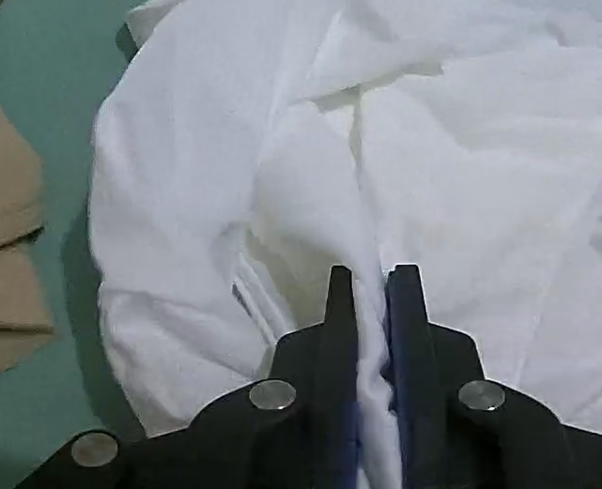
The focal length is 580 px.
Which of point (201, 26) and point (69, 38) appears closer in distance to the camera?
point (201, 26)

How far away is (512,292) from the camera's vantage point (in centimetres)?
14.1

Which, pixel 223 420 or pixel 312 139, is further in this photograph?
pixel 312 139

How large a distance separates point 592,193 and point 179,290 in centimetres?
11.8

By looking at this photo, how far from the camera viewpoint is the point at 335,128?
6.03 inches

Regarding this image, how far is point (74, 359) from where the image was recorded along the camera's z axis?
0.146 metres

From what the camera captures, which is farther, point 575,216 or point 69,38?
point 69,38

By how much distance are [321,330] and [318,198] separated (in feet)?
0.138

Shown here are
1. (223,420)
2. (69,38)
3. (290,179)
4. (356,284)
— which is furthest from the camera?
(69,38)

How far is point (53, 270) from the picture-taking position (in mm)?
152

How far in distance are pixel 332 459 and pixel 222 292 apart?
0.194 ft

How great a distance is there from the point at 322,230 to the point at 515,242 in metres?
0.055

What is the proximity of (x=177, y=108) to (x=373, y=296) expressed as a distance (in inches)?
2.56

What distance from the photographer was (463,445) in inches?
2.89

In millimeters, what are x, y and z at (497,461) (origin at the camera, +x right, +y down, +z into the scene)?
(24, 29, 68)

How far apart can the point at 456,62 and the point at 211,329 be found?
112 millimetres

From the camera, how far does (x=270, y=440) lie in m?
0.076

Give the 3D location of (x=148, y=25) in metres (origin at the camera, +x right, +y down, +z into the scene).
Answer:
(-0.053, -0.071, 0.179)

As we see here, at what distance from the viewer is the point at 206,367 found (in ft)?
0.375

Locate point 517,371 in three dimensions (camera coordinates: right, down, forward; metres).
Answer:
(0.051, 0.032, 0.132)

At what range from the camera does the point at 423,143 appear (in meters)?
0.156

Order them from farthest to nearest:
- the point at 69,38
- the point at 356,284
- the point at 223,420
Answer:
the point at 69,38 → the point at 356,284 → the point at 223,420

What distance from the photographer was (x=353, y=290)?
0.369 ft
